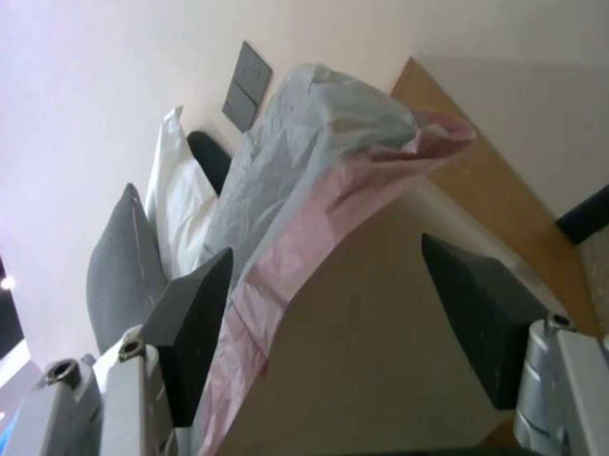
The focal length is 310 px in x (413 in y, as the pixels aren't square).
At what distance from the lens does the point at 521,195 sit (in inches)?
22.98

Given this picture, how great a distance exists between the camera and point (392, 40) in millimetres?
613

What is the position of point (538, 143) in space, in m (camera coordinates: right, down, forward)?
(0.447, -0.125, 0.585)

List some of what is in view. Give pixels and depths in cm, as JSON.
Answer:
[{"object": "pale wall", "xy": [507, 126], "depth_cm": 59.4}]

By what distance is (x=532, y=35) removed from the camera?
0.520 m

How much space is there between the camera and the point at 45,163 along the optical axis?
1.432 m

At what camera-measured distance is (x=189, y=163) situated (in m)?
0.872

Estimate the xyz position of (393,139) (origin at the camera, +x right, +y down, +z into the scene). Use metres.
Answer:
(0.045, -0.035, 0.156)

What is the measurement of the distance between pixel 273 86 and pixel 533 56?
0.531 m

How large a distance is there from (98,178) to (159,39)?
691 mm

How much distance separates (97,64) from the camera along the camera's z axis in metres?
1.002

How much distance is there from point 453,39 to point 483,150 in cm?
16.5

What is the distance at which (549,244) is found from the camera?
21.93 inches

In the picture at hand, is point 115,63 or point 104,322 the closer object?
point 104,322

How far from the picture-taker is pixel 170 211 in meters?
0.837

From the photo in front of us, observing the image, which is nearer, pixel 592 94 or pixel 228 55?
pixel 592 94

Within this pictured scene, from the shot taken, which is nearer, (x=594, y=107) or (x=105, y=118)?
(x=594, y=107)

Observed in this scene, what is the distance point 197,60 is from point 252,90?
0.570 feet
